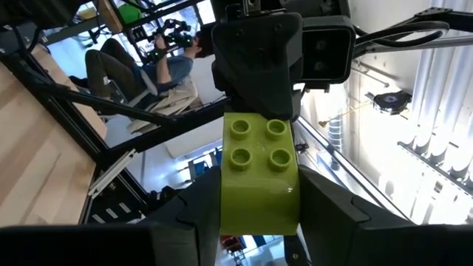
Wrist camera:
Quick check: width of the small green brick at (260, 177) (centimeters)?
3.1 centimeters
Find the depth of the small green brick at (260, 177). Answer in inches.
3.6 inches
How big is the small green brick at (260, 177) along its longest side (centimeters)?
5.3 centimeters
